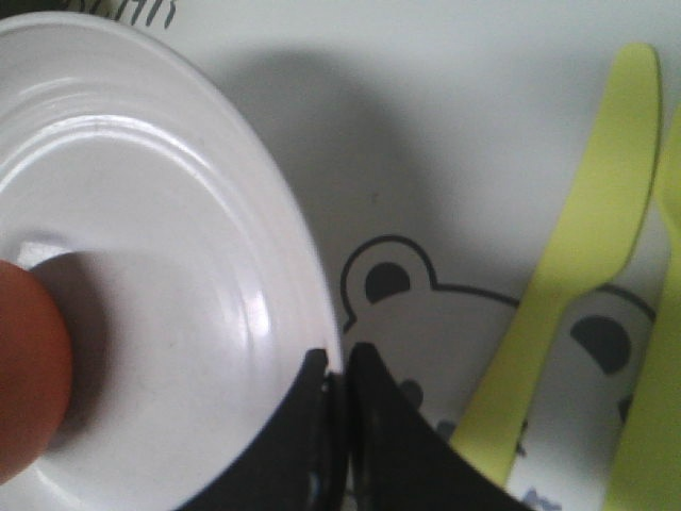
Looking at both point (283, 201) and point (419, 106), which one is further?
point (419, 106)

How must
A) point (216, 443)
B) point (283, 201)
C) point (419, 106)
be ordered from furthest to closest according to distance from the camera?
point (419, 106), point (216, 443), point (283, 201)

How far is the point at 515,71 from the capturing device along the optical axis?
18.2cm

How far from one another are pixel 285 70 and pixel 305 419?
169mm

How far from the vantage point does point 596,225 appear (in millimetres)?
162

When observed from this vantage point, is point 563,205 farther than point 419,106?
No

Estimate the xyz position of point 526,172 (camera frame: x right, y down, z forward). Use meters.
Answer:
(0.063, -0.023, 0.175)

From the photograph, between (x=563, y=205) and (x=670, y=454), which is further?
(x=563, y=205)

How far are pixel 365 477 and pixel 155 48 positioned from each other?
0.109 m

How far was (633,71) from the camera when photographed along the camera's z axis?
0.539 ft

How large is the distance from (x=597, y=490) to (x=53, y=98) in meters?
0.197

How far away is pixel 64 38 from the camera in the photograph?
5.53 inches

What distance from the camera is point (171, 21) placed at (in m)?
0.246

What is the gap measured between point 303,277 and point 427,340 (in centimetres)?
6.9

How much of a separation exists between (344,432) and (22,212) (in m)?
0.129

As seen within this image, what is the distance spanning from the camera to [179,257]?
0.152 m

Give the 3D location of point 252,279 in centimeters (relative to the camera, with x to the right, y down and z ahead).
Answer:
(-2.3, 1.0, 14.3)

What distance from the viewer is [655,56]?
16.3 centimetres

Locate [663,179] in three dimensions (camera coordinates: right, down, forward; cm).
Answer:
(9.6, -1.9, 15.6)

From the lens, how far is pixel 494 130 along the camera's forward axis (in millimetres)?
182

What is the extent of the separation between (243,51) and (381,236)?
4.14 inches

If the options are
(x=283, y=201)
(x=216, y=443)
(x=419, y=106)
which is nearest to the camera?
(x=283, y=201)

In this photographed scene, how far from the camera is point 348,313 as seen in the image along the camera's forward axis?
0.193 m
